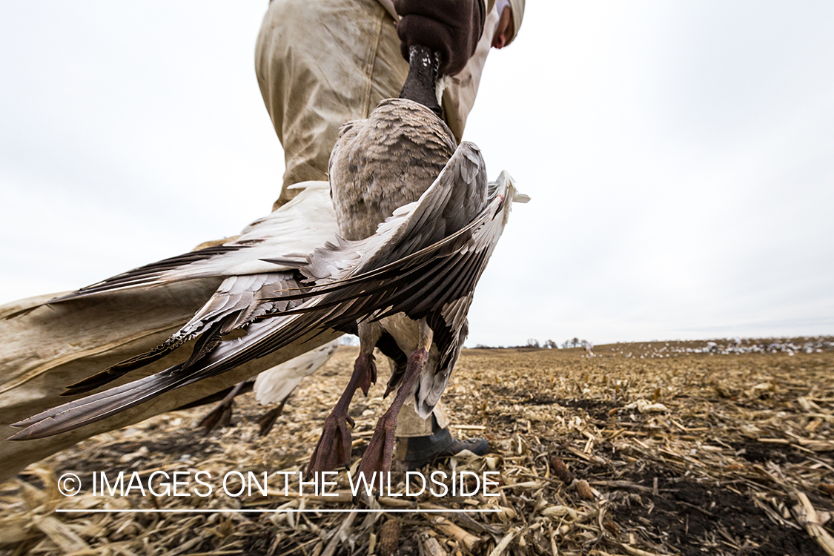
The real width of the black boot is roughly 13 centimetres.
